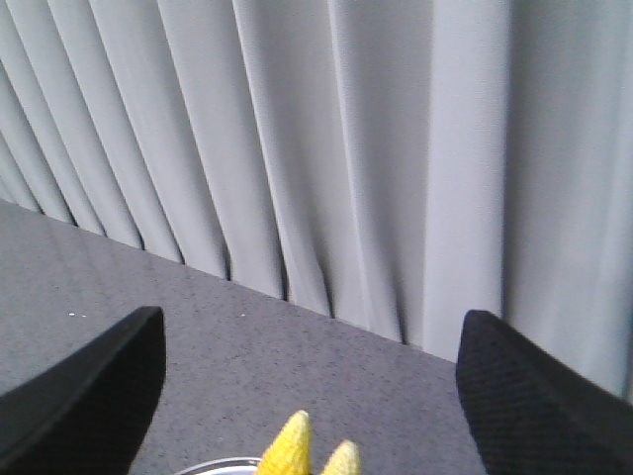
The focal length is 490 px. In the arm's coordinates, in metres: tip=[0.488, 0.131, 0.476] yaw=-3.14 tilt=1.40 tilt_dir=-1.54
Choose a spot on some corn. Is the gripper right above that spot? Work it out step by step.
Corn: at (287, 457)
Where the gripper would land: below the picture
Gap right in the picture ≈ -0.062 m
Gap up in the picture ≈ 0.134 m
Picture right, in the arm's axes = (cos(yaw), sin(yaw)) = (cos(-3.14), sin(-3.14)) = (-1.000, -0.002)
Picture up, in the arm's axes = (-sin(yaw), cos(yaw)) = (0.002, -1.000)
Move = gap right * picture right + gap up * picture up = -0.062 * (-1.000, -0.002) + 0.134 * (0.002, -1.000) = (0.062, -0.134) m
Target = tip + move = (0.488, 0.131) + (0.062, -0.134) = (0.550, -0.003) m
Length of the move = sqrt(0.062^2 + (-0.134)^2) = 0.148 m
Lined up (within 0.02 m)? 0.148 >= 0.02, so no
